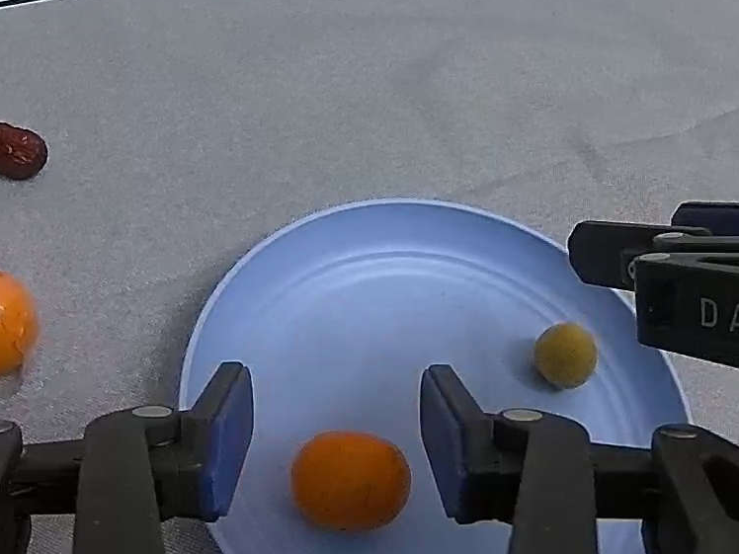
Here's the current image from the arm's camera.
Input: How far apart are the dark date at pixel (11, 149) and the small yellow-green fruit at pixel (564, 353) in real space, point to point? (Unit: cm) Answer in JSON.
Output: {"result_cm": 25}
Input: Let me know whether the small yellow-green fruit exceeds 4 cm in width. Answer in JSON.
Output: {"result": false}
Input: What width must the gripper clear to close on the orange tangerine? (Unit: cm) Answer in JSON.
Output: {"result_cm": 4}
Input: Could you work out the distance between the light blue plate at pixel (382, 275) and the orange tangerine at pixel (351, 481)? (Unit: cm) Answer in JSON.
Output: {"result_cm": 11}
Input: depth of the small yellow-green fruit
(Unit: cm) Answer in JSON.
Output: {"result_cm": 28}
